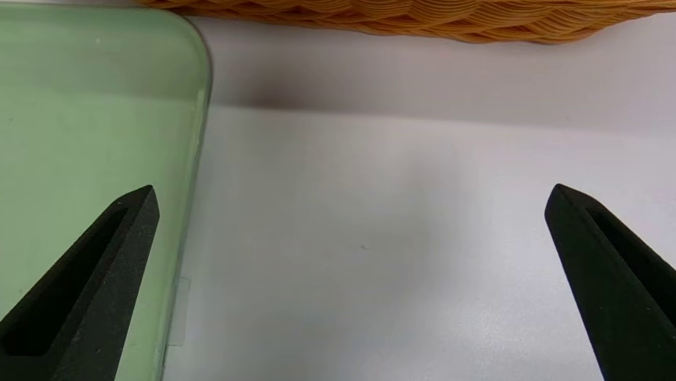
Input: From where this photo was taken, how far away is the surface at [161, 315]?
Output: 8.8 inches.
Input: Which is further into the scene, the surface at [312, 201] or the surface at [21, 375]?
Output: The surface at [312, 201].
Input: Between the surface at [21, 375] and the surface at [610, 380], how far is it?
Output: 3.8 inches.
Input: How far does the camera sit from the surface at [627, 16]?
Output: 7.9 inches.
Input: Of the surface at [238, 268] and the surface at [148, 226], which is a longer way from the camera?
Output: The surface at [238, 268].
